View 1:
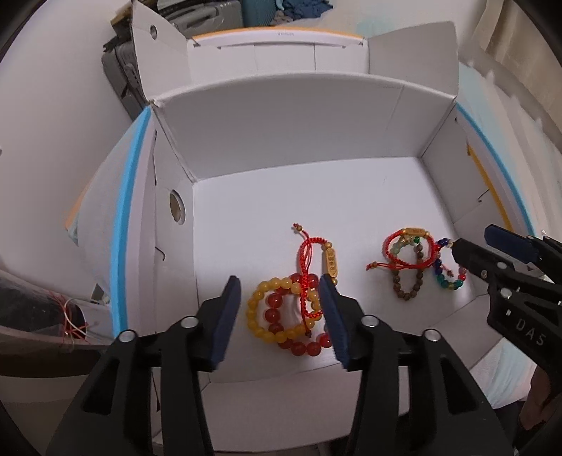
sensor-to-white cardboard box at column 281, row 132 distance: 20 centimetres
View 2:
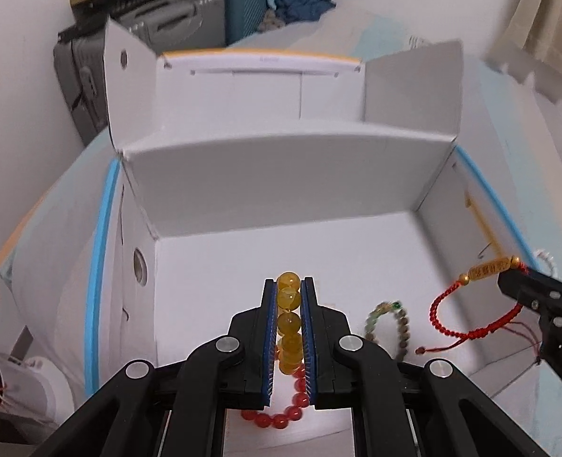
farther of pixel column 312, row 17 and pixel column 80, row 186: pixel column 312, row 17
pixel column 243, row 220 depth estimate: 31 centimetres
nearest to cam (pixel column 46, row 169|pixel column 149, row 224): pixel column 149, row 224
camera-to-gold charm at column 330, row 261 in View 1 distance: 20 centimetres
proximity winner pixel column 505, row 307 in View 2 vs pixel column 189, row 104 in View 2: pixel column 505, row 307 in View 2
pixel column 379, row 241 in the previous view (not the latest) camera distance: 22 centimetres
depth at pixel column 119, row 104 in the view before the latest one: 51 centimetres
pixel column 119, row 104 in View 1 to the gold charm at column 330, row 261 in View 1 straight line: 82 centimetres
